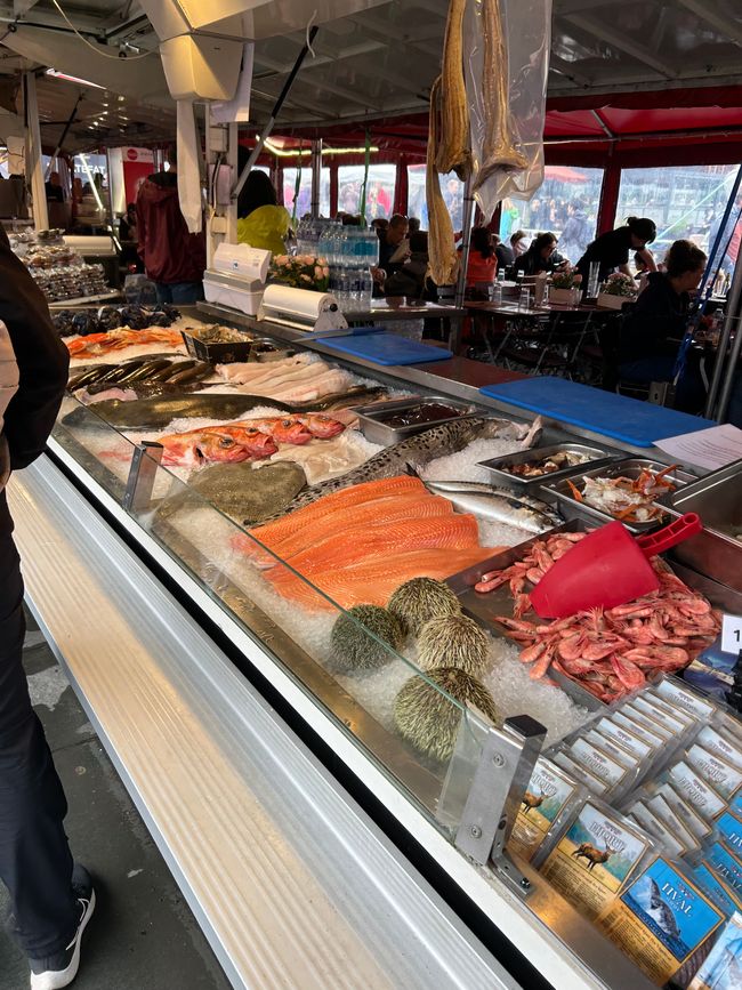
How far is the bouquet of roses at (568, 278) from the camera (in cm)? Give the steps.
Edges: (551, 280), (581, 278)
True size ≈ 36.6 cm
Size in the image = √((581 - 551)² + (280 - 278)²) = 30 px
Focal length ≈ 680 px
Depth = focal length × true size / size in the image = 680 × 36.6 / 30 = 829.6 cm
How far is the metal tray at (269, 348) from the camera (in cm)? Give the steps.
Edges: (250, 349), (295, 352)
True size ≈ 28.5 cm
Size in the image = √((295 - 250)² + (352 - 349)²) = 45 px
Depth = focal length × true size / size in the image = 680 × 28.5 / 45 = 430.7 cm
